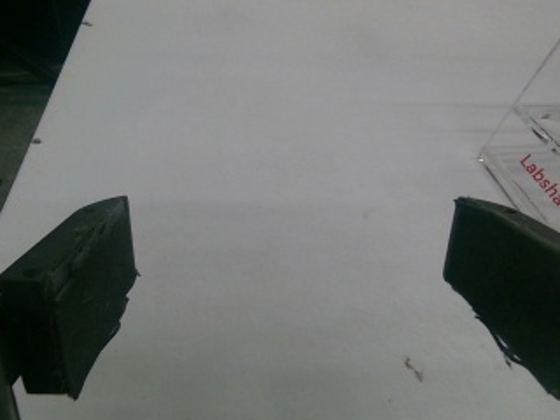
the surface at 135,93 z distance from camera: 21.1 centimetres
farther item, the surface at 371,100 vs the surface at 200,237: The surface at 371,100
camera distance the surface at 275,186 minus the surface at 282,261: 2.6 centimetres
the surface at 224,293 vs the surface at 384,235 nearer: The surface at 224,293
line length the surface at 275,186 to the surface at 384,235: 5.3 centimetres
